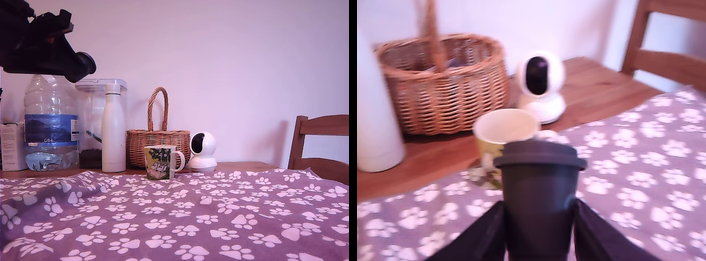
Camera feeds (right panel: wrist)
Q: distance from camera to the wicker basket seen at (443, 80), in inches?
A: about 19.1 in
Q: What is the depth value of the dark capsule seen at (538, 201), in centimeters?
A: about 11.3 cm
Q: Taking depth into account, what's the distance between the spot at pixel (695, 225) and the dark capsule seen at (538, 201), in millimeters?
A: about 333 mm
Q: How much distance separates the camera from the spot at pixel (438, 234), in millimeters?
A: about 368 mm
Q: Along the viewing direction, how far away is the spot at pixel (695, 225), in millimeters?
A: about 383 mm
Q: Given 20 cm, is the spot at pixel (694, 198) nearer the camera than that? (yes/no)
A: no
